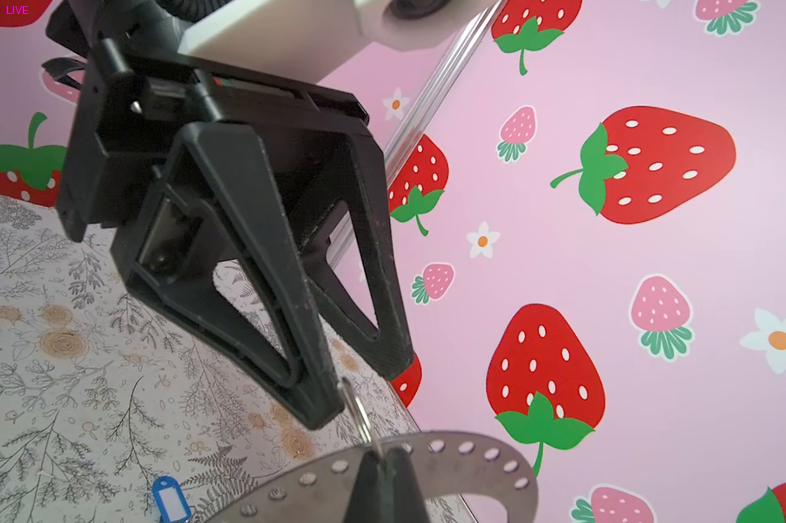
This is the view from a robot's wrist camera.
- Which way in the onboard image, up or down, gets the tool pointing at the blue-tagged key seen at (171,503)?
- Down
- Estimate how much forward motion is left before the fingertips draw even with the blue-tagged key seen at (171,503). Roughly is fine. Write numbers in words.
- One hundred sixty-three millimetres
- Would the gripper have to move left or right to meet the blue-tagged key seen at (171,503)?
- Left
